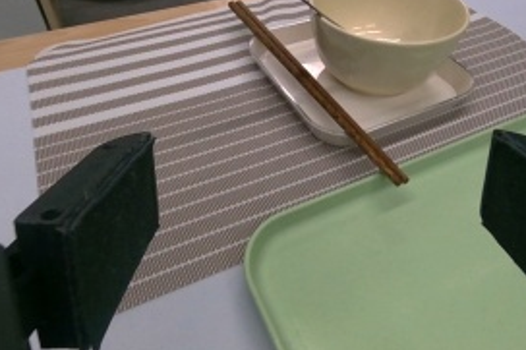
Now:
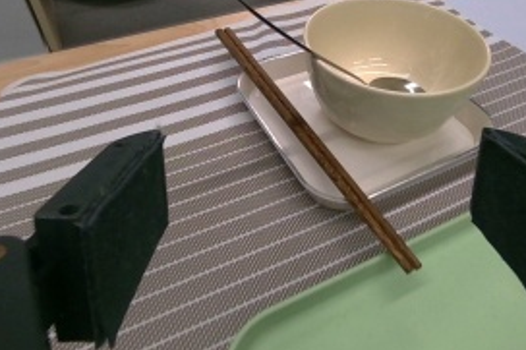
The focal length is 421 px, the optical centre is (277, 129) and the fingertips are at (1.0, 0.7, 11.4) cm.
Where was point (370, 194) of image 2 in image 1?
[366, 130]
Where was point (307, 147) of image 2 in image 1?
[312, 93]
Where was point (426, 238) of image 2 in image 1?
[414, 163]
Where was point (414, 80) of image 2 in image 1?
[405, 41]
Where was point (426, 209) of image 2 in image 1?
[415, 147]
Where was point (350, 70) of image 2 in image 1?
[350, 31]
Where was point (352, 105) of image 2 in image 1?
[353, 60]
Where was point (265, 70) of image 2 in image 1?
[274, 35]
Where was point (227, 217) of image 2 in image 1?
[243, 151]
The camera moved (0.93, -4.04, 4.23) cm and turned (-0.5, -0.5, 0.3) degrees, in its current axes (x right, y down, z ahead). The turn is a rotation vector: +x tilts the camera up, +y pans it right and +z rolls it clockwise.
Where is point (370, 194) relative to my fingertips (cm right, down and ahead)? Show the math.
Match in image 1: (366, 130)
Lens distortion: small
With the camera's turn undone = (366, 130) rotated by (0.5, 0.5, -0.3) degrees = (370, 126)
Disparity in y = 126 - 194 = -68 px
Pixels from centre = 126 - 129 = -3 px
Depth = (focal length × move down - pixels from centre × move ahead) / disparity = (421 × (-4.04) - (-3) × 4.23) / (-68) = (-1700.84 - (-12.69)) / (-68) = -1688.15 / (-68) = 24.8 cm
Right of the camera = (x - centre x) × depth / focal length = (370 - 277) × 24.8 / 421 = 5.5 cm
Down from the camera = (y - centre y) × depth / focal length = (194 - 129) × 24.8 / 421 = 3.8 cm
From the fingertips = (right, down, depth) - fingertips = (5.5, 3.8, 24.8) - (1.0, 0.7, 11.4) = (4.5, 3.1, 13.4) cm
Between the fingers? no
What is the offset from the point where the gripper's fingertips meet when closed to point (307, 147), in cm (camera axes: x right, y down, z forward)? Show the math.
Match in image 1: (312, 93)
Lens distortion: small
With the camera's turn undone = (312, 93) rotated by (0.5, 0.5, -0.3) degrees = (316, 89)
Disparity in y = 89 - 147 = -58 px
Pixels from centre = 89 - 129 = -40 px
Depth = (focal length × move down - pixels from centre × move ahead) / disparity = (421 × (-4.04) - (-40) × 4.23) / (-58) = (-1700.84 - (-169.2)) / (-58) = -1531.64 / (-58) = 26.4 cm
Right of the camera = (x - centre x) × depth / focal length = (307 - 277) × 26.4 / 421 = 1.9 cm
Down from the camera = (y - centre y) × depth / focal length = (147 - 129) × 26.4 / 421 = 1.1 cm
From the fingertips = (right, down, depth) - fingertips = (1.9, 1.1, 26.4) - (1.0, 0.7, 11.4) = (0.9, 0.4, 15.0) cm
Between the fingers? no
